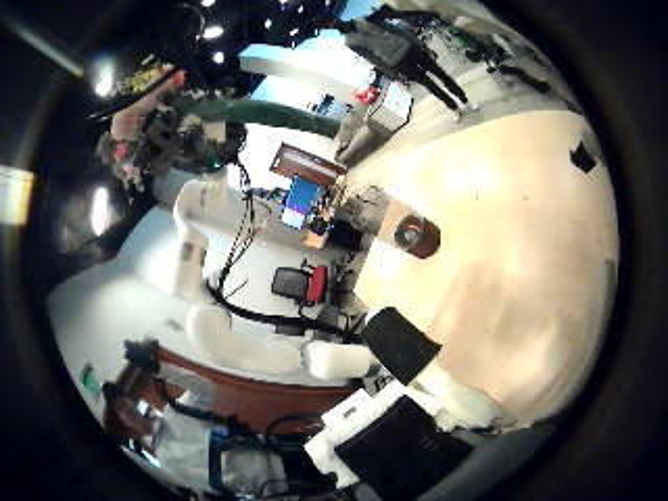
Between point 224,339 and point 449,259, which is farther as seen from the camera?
point 449,259

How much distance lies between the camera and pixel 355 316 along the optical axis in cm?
181.5

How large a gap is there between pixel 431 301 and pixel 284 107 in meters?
0.524

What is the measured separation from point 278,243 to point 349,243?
1227 millimetres

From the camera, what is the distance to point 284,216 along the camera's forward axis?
2213mm

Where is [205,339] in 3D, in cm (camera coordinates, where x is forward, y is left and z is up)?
(21.4, 22.8, -17.0)

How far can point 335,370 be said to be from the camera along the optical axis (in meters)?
0.306

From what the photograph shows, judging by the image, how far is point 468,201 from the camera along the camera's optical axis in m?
0.337

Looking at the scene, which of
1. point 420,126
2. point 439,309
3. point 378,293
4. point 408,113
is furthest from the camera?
point 408,113

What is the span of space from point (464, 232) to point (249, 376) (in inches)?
67.72

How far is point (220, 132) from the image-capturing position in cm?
17.8

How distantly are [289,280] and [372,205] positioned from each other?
2.092m

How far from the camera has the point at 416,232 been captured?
14.64 inches

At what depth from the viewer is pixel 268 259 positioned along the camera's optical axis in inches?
94.75

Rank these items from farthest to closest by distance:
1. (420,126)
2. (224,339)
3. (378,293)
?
(420,126) → (378,293) → (224,339)

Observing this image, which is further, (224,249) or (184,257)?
(224,249)

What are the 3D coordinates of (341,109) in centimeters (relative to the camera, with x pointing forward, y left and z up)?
(309.5, -29.9, 339.0)

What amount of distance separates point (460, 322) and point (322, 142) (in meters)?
4.560

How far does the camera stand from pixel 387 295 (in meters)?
0.547

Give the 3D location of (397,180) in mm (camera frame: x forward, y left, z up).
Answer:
(696, -333, 323)

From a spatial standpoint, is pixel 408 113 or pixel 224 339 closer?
pixel 224 339

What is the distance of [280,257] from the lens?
2539 millimetres

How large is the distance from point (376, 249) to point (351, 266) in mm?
1679
